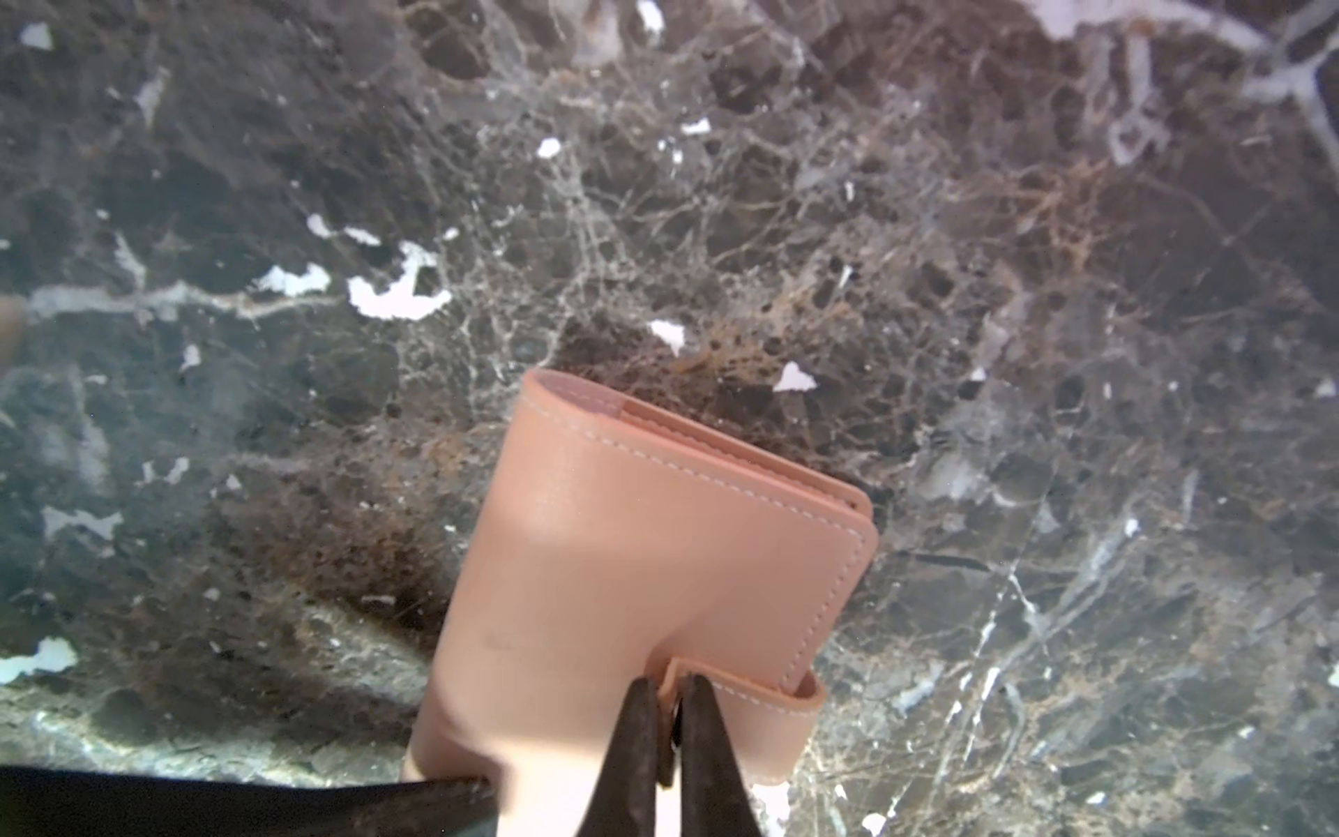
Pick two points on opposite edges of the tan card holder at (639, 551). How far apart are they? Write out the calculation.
True span ≈ 8.0 cm
Edge pixels: (458, 577), (824, 703)
Span in pixels = √((824 - 458)² + (703 - 577)²) = 387 px
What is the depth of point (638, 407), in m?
0.097
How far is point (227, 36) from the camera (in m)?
0.089
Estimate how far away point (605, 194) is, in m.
0.094
